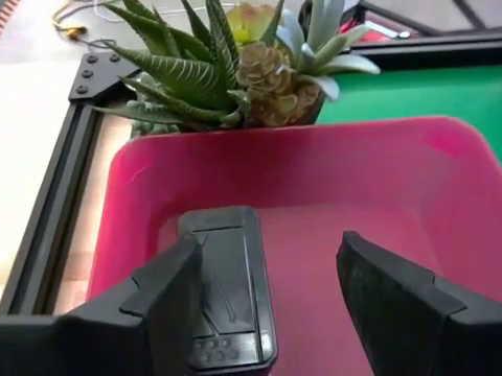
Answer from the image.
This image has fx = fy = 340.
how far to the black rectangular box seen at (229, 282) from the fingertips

2.0 cm.

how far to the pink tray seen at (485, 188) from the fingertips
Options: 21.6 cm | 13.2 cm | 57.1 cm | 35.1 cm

13.2 cm

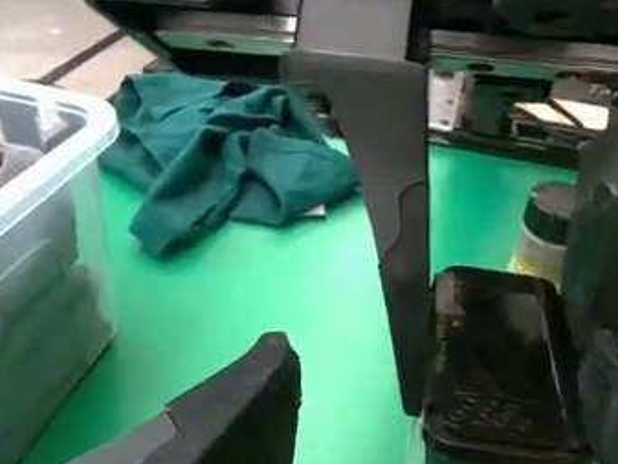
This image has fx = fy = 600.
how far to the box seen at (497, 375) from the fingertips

1.4 cm.

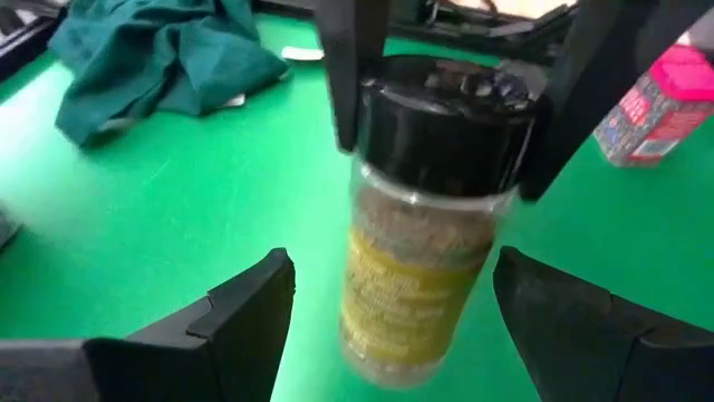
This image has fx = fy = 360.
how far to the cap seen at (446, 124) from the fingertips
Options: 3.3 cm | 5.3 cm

5.3 cm

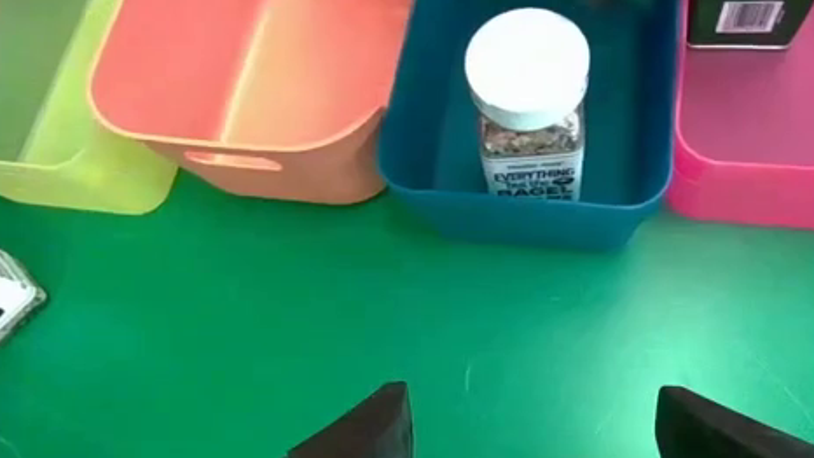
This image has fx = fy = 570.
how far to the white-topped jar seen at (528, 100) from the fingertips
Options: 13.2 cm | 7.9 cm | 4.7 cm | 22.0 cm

13.2 cm

